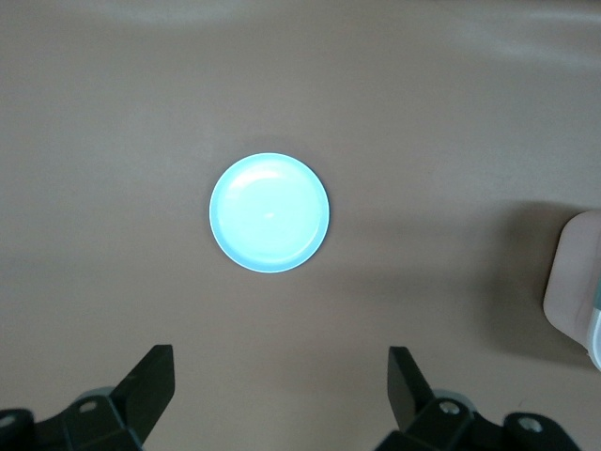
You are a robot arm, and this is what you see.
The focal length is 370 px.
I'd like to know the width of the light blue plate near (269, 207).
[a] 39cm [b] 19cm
[b] 19cm
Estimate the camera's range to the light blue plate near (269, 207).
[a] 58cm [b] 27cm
[a] 58cm
